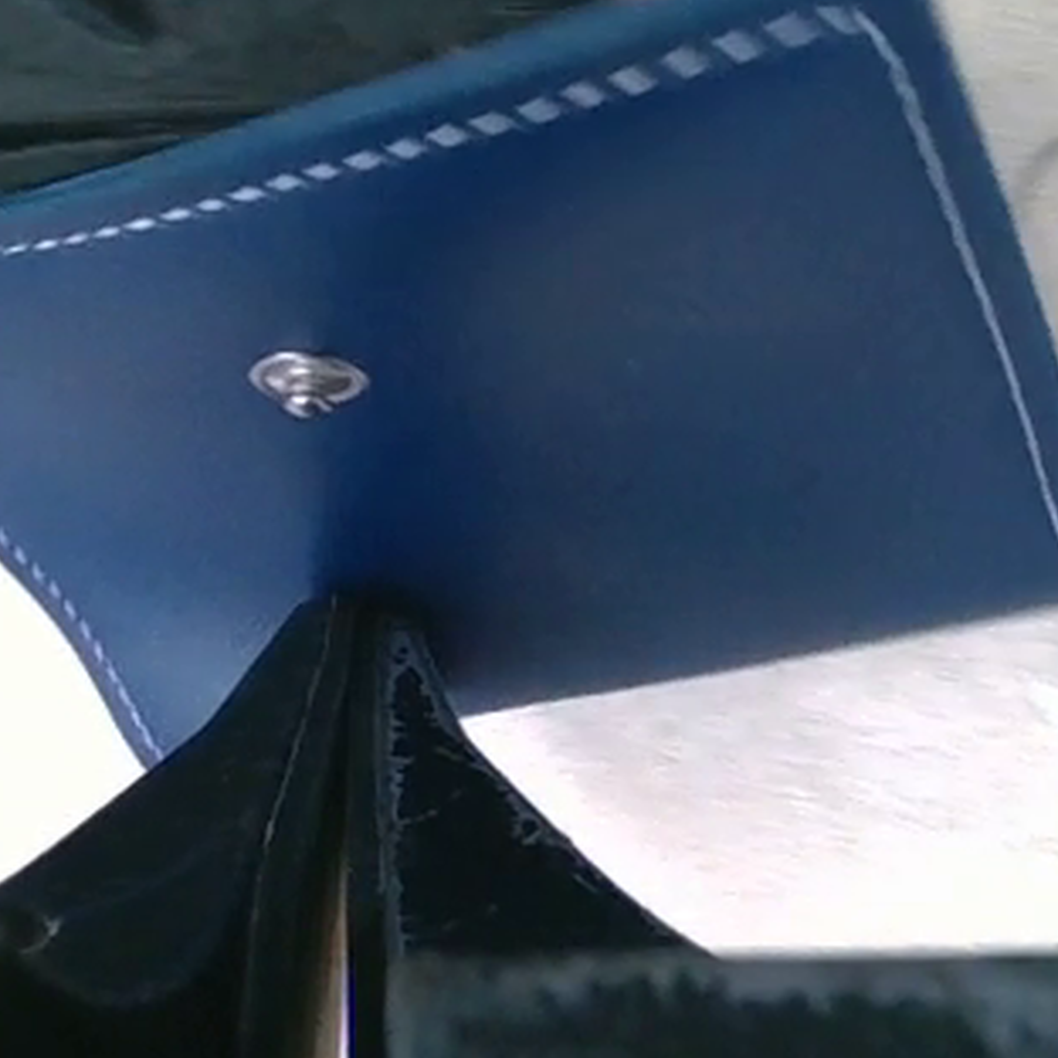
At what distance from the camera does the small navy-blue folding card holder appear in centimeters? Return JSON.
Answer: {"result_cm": 11.0}
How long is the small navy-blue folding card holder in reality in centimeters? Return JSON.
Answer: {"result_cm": 9.4}
